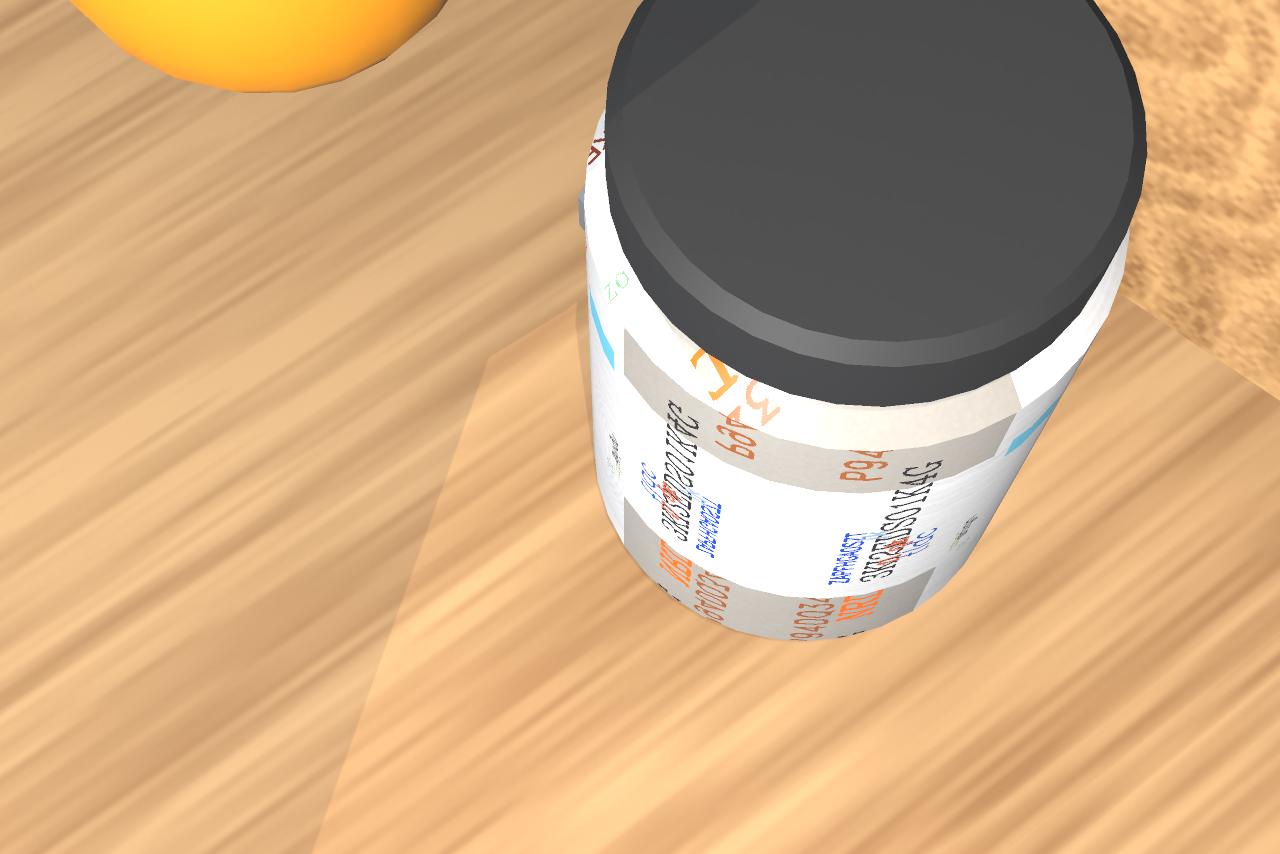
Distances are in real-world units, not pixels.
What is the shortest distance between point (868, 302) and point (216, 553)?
0.14 meters

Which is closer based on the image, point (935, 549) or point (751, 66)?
point (751, 66)

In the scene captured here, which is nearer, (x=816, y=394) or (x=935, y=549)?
(x=816, y=394)

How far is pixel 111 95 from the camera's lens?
1.078ft

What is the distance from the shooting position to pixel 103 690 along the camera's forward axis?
0.949ft

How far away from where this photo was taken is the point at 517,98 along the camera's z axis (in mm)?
329

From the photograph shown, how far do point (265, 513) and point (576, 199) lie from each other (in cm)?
7.6

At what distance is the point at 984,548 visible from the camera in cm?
29.9

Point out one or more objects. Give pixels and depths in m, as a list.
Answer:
- jar [844, 286]: 0.196 m

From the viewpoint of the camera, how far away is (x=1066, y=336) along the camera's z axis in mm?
213

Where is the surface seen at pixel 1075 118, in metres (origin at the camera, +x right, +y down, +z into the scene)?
(0.048, -0.034, 0.204)

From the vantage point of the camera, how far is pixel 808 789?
11.20 inches

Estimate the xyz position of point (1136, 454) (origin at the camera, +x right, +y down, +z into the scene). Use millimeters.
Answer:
(82, 5, 305)

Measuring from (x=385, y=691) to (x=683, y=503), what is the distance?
2.73 inches

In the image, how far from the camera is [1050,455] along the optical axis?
0.30 meters

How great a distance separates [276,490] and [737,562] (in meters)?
0.09

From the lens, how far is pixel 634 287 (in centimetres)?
21.5

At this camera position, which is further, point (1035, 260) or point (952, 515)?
point (952, 515)
